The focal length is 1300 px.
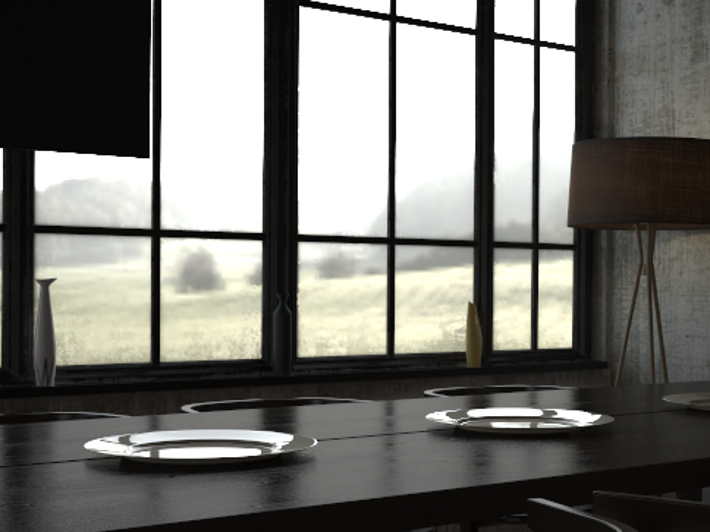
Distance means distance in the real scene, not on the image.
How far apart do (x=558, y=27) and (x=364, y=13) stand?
4.04 feet

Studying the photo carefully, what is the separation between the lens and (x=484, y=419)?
12.3 ft

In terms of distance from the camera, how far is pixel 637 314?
6.60 m

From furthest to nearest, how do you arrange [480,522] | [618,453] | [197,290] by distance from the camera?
[197,290], [480,522], [618,453]

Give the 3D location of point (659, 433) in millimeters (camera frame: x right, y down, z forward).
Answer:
(818, 450, 3436)

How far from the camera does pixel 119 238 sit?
17.4ft

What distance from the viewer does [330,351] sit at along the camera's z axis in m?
5.87

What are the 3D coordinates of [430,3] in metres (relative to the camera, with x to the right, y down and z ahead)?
(0.36, -1.25, 6.21)

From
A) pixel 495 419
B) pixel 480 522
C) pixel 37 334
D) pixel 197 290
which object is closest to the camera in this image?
pixel 495 419

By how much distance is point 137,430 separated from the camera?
352cm

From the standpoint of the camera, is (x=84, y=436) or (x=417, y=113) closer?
(x=84, y=436)

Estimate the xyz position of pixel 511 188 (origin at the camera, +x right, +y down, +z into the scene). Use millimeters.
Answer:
(784, -390, 6492)

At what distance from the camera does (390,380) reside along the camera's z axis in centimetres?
593

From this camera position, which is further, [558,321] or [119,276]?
[558,321]

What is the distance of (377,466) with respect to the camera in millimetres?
2810

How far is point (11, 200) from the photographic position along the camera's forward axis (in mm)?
5031

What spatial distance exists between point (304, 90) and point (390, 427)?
2545 millimetres

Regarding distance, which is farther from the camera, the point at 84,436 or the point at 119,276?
the point at 119,276

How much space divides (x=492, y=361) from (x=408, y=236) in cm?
78

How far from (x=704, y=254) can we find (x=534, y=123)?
1.09 metres

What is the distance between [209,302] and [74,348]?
0.61 metres

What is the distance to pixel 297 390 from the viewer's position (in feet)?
18.5

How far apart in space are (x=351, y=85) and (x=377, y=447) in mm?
3073
